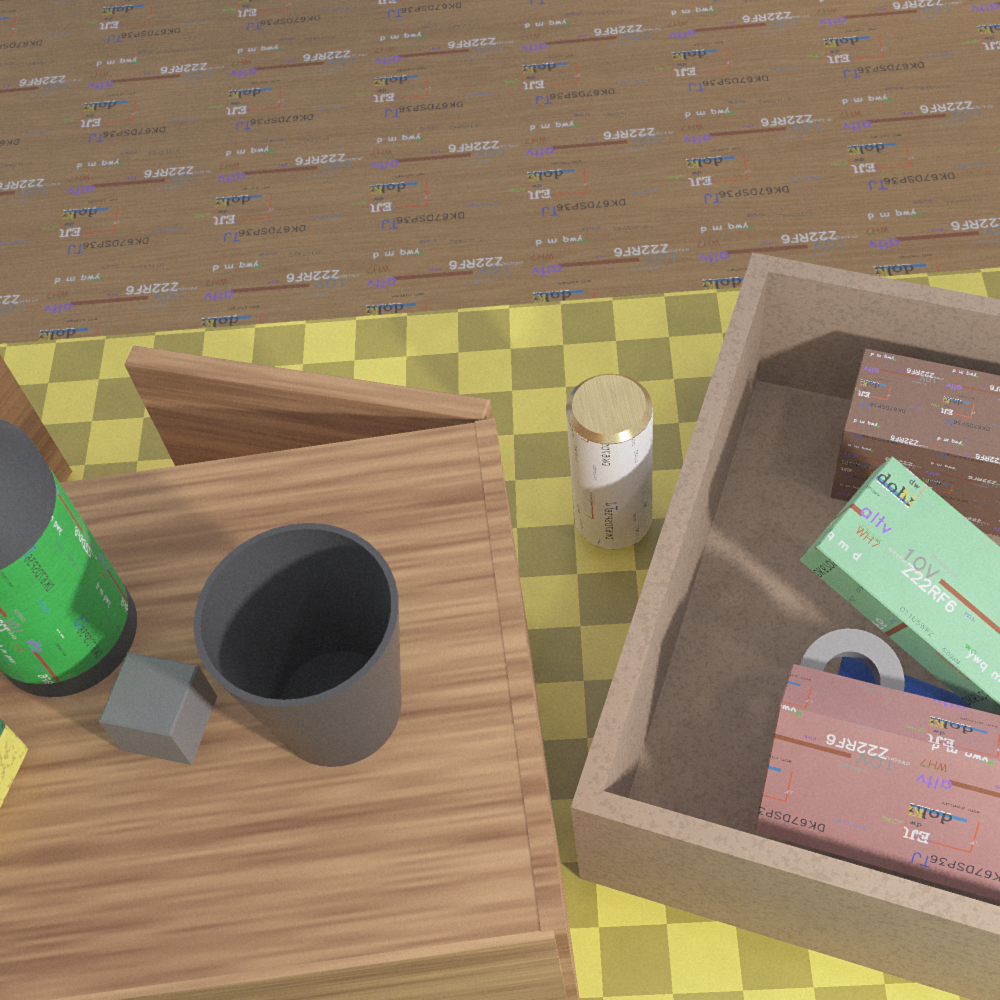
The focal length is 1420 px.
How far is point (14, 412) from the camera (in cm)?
95.2
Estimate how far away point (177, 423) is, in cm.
82.4
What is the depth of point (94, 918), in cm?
61.5
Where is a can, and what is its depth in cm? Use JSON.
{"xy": [611, 459], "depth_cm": 86.6}
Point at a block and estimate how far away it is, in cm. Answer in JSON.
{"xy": [158, 708], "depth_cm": 62.8}
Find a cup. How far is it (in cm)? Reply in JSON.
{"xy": [307, 639], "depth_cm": 65.8}
